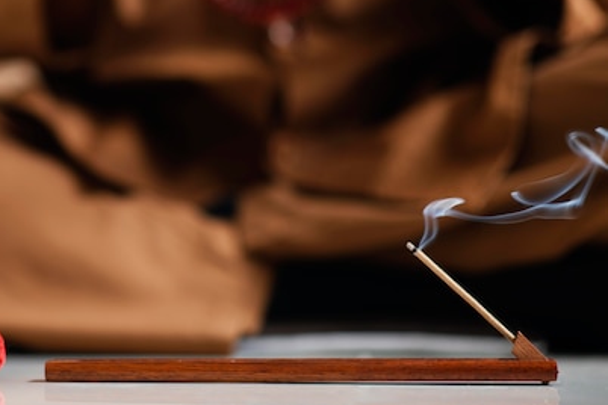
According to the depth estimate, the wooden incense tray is 0.93m from the camera.
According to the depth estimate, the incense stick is 0.91m from the camera.
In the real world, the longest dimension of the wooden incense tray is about 0.22m.
